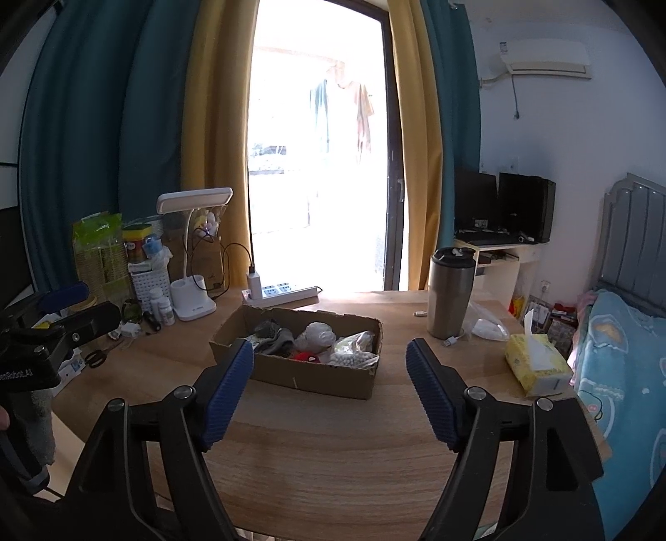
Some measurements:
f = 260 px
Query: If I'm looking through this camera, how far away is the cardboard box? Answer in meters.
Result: 0.33 meters
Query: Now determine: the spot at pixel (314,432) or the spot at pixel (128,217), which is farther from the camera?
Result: The spot at pixel (128,217)
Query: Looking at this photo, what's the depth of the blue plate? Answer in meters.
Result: I can't tell, because I don't see any blue plate.
